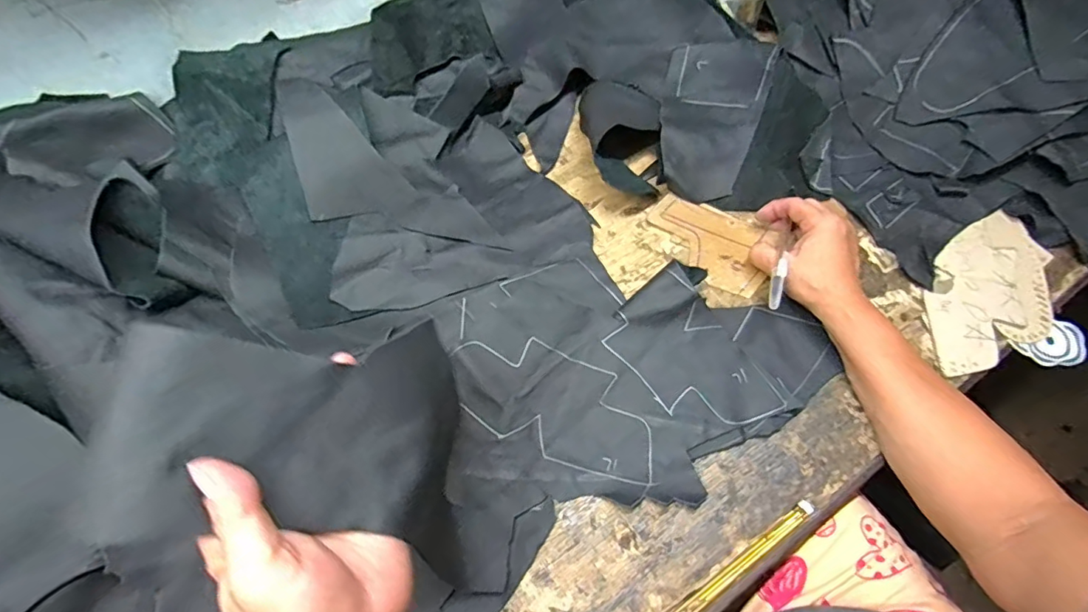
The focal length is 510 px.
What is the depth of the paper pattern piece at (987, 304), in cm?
46.5
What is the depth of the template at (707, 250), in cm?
48.9
